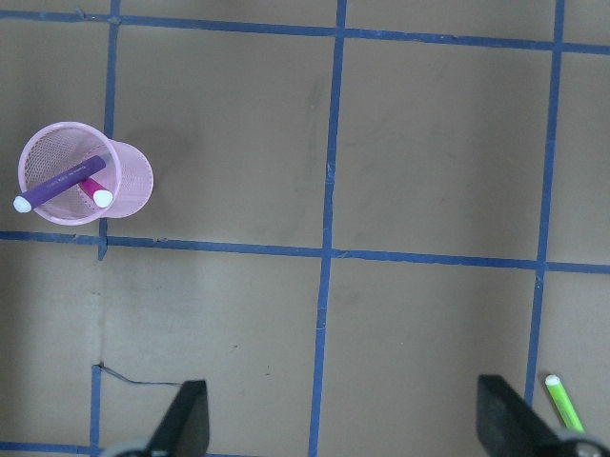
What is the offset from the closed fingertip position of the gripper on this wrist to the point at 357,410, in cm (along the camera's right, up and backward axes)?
(4.5, -14.7, -33.8)

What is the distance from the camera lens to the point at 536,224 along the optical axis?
48.9 centimetres

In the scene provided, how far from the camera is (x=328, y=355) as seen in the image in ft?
1.623

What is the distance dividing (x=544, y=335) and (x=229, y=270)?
35.9 centimetres

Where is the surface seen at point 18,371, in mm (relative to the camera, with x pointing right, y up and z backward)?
(-324, -161, -495)

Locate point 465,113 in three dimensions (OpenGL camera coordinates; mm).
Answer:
(173, 126, -484)

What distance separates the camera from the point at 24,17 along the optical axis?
477 millimetres

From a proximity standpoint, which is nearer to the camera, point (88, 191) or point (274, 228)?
point (88, 191)

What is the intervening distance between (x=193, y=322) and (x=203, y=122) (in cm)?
22.1

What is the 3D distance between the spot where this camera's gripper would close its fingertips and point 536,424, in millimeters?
67

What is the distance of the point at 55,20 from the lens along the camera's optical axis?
0.477 meters

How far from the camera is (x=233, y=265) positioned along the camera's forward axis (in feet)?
1.608

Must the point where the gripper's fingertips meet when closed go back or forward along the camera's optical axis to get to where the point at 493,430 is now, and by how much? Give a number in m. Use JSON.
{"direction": "back", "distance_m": 0.027}

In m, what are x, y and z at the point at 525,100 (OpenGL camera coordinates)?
(0.239, 0.140, -0.484)

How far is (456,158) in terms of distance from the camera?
48.6 cm

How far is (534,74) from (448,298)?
26.2 cm

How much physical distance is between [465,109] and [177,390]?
44.6 cm

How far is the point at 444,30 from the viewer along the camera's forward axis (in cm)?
48.0

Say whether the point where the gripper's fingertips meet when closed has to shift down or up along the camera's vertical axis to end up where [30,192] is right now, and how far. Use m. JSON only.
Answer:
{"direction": "up", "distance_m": 0.088}

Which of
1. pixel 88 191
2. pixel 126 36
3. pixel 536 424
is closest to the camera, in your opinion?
pixel 536 424

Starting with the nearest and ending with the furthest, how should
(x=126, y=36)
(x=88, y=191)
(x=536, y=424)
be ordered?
(x=536, y=424) < (x=88, y=191) < (x=126, y=36)

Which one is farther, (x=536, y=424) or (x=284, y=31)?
(x=284, y=31)

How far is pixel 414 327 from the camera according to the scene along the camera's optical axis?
1.621ft

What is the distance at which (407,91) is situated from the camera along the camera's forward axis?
48.3 centimetres

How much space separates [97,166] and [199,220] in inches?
4.52

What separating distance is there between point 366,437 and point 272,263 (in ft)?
0.735

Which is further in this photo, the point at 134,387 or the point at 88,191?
the point at 134,387
